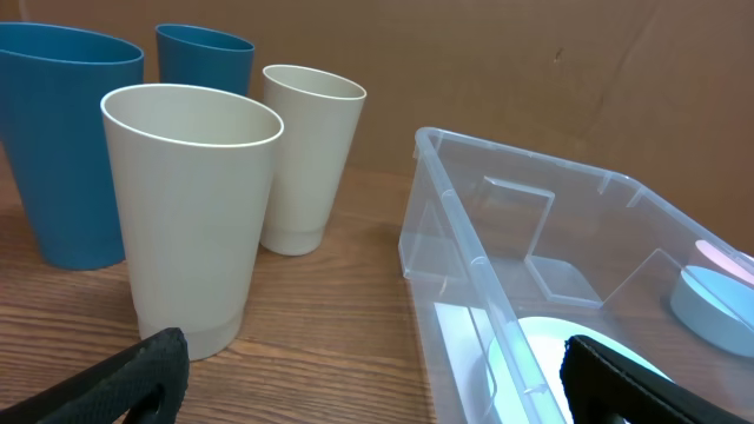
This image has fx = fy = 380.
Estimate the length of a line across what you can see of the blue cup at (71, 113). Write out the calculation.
Actual span ≈ 18.1 cm
Edges: (71, 28), (71, 269)
Span in the image = 269 − 28 = 241 px
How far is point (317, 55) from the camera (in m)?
0.54
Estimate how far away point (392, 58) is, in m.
0.54
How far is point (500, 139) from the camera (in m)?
0.61
